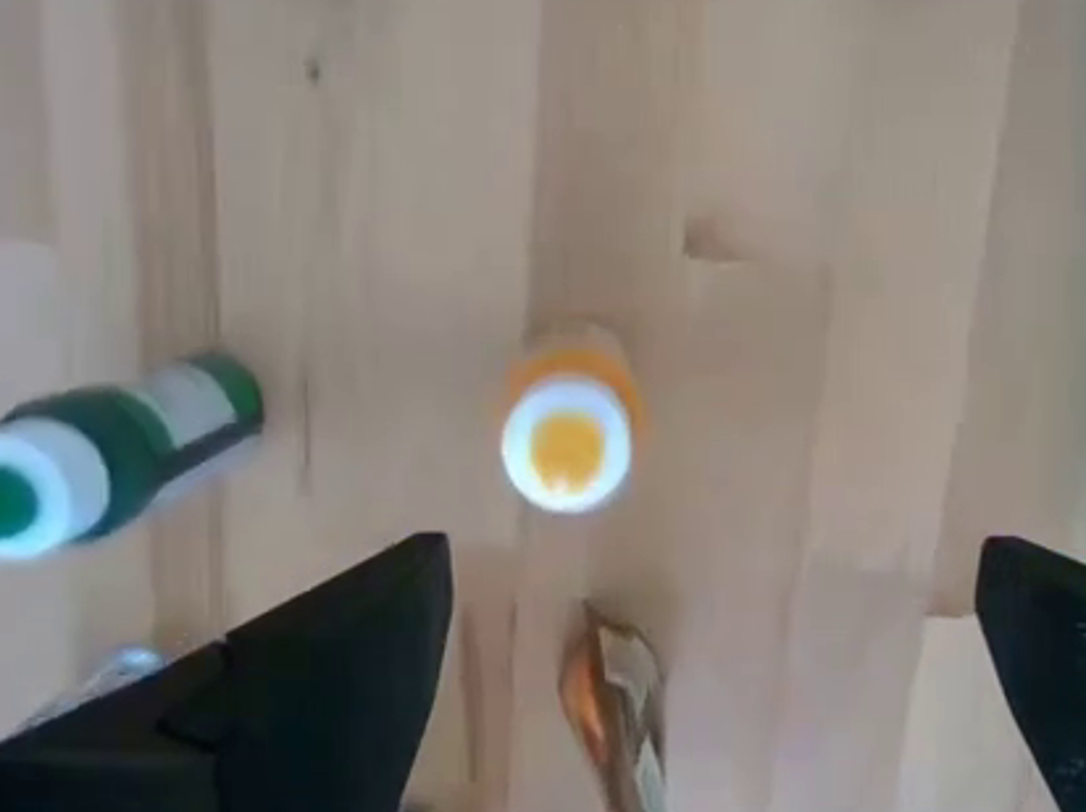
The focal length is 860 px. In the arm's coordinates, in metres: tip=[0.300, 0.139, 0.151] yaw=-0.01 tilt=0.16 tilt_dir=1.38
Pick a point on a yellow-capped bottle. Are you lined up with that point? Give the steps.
Yellow-capped bottle: pixel (569, 440)
Spot straight below the gripper: (662, 380)
Error right in the picture ≈ -0.024 m
Error up in the picture ≈ 0.004 m
Picture right, in the arm's axes = (cos(yaw), sin(yaw)) = (cos(-0.01), sin(-0.01)) = (1.000, -0.010)
Picture up, in the arm's axes = (-sin(yaw), cos(yaw)) = (0.010, 1.000)
Move = error right × picture right + error up × picture up = -0.024 × (1.000, -0.010) + 0.004 × (0.010, 1.000) = (-0.024, 0.004) m
New position = tip + move = (0.300, 0.139) + (-0.024, 0.004) = (0.276, 0.143) m
Length of the move = √((-0.024)² + 0.004²) = 0.024 m
Lined up (within 0.02 m)? 0.024 ≥ 0.02, so no
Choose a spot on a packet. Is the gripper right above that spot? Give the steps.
Packet: pixel (616, 737)
Spot straight below the gripper: (662, 380)
Error right in the picture ≈ -0.014 m
Error up in the picture ≈ -0.077 m
Picture right, in the arm's axes = (cos(yaw), sin(yaw)) = (cos(-0.01), sin(-0.01)) = (1.000, -0.010)
Picture up, in the arm's axes = (-sin(yaw), cos(yaw)) = (0.010, 1.000)
Move = error right × picture right + error up × picture up = -0.014 × (1.000, -0.010) + (-0.077) × (0.010, 1.000) = (-0.015, -0.077) m
New position = tip + move = (0.300, 0.139) + (-0.015, -0.077) = (0.285, 0.062) m
Length of the move = √((-0.015)² + (-0.077)²) = 0.078 m
Lined up (within 0.02 m)? 0.078 ≥ 0.02, so no
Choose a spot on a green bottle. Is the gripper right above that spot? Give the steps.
Green bottle: pixel (95, 461)
Spot straight below the gripper: (662, 380)
Error right in the picture ≈ -0.128 m
Error up in the picture ≈ -0.004 m
Picture right, in the arm's axes = (cos(yaw), sin(yaw)) = (cos(-0.01), sin(-0.01)) = (1.000, -0.010)
Picture up, in the arm's axes = (-sin(yaw), cos(yaw)) = (0.010, 1.000)
Move = error right × picture right + error up × picture up = -0.128 × (1.000, -0.010) + (-0.004) × (0.010, 1.000) = (-0.128, -0.003) m
New position = tip + move = (0.300, 0.139) + (-0.128, -0.003) = (0.172, 0.136) m
Length of the move = √((-0.128)² + (-0.003)²) = 0.128 m
Lined up (within 0.02 m)? 0.128 ≥ 0.02, so no
